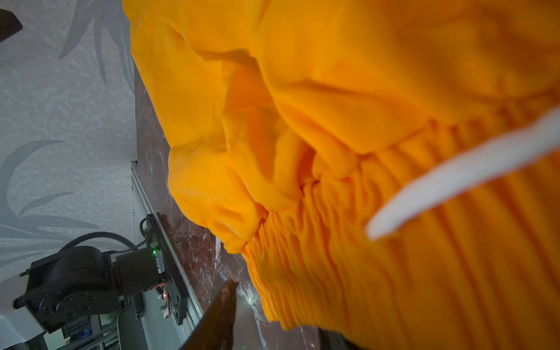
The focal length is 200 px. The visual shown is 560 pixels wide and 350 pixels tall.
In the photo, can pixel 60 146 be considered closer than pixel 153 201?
No

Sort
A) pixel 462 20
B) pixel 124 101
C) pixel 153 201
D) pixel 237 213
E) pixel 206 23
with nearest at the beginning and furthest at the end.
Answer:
pixel 462 20 < pixel 237 213 < pixel 206 23 < pixel 153 201 < pixel 124 101

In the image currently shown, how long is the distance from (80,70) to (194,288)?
486 mm

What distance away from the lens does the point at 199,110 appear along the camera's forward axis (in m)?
0.17

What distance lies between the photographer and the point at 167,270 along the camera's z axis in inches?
12.24

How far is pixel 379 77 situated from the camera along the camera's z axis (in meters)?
0.06

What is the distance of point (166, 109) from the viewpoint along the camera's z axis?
0.713ft

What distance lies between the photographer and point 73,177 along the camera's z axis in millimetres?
480

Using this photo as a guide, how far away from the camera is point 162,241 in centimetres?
33.9

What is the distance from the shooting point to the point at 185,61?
0.596ft

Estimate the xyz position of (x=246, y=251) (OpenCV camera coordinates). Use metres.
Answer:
(-0.016, 0.044, 0.123)

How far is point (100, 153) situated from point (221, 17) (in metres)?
0.54

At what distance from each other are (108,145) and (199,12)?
0.51 meters

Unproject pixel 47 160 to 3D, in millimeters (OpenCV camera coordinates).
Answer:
(-503, -33, 439)

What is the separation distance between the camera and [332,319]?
0.07 meters

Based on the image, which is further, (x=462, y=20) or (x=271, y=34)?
(x=271, y=34)

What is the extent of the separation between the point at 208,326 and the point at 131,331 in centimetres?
102.0

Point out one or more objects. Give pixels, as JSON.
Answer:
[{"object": "gathered waistband", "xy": [333, 273]}]
